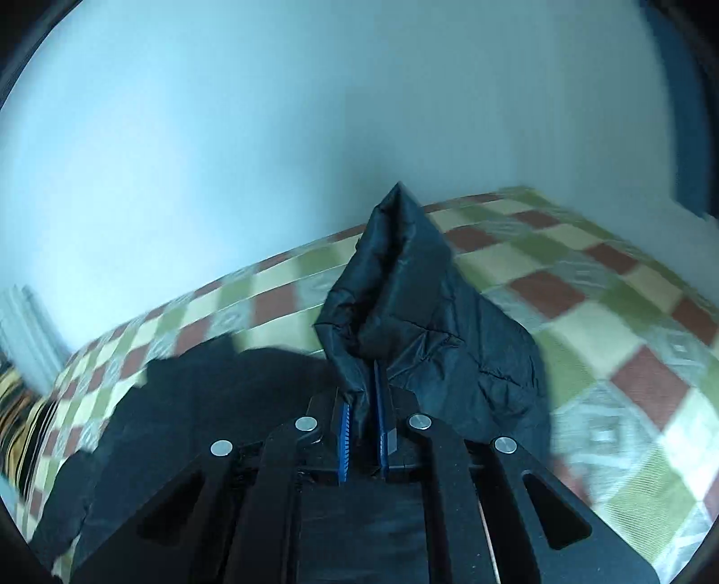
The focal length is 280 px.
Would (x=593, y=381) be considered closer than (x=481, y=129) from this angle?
Yes

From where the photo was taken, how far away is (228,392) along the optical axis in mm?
316

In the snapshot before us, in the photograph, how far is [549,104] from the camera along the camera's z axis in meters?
0.44

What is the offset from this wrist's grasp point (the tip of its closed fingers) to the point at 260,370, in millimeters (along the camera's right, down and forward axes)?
(-134, 53, 201)

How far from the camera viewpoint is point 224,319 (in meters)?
0.49

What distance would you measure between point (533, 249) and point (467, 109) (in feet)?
1.48

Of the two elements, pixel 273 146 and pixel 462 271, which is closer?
pixel 462 271

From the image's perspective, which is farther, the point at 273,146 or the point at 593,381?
the point at 273,146

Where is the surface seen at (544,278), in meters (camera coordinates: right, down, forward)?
(0.283, -0.036, 0.364)

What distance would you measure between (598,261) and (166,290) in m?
1.04

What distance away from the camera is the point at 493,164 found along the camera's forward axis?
26.45 inches

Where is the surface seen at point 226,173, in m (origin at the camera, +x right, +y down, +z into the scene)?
(-0.333, -0.310, 0.559)

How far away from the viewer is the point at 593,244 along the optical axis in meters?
0.40

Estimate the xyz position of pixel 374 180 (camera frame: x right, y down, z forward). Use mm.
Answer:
(26, -300, 644)

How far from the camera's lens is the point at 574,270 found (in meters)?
0.36

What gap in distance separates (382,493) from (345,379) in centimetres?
14.9

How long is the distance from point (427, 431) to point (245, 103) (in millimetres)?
714

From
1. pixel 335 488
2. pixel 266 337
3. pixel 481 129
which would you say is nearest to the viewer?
pixel 335 488

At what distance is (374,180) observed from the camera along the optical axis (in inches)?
25.36

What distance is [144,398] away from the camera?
0.32 metres

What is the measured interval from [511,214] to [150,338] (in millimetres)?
915

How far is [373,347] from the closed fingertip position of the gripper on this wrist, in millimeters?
22

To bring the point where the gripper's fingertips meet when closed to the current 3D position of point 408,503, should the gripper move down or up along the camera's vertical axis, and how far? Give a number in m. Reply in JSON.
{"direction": "down", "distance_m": 0.121}

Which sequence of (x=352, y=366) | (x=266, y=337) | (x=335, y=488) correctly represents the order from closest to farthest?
(x=352, y=366) → (x=335, y=488) → (x=266, y=337)

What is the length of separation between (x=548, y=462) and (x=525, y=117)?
2.693 feet

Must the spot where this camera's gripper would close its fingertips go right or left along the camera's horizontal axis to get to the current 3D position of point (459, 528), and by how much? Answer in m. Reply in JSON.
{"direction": "right", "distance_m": 0.017}

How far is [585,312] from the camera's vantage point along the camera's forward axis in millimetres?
286
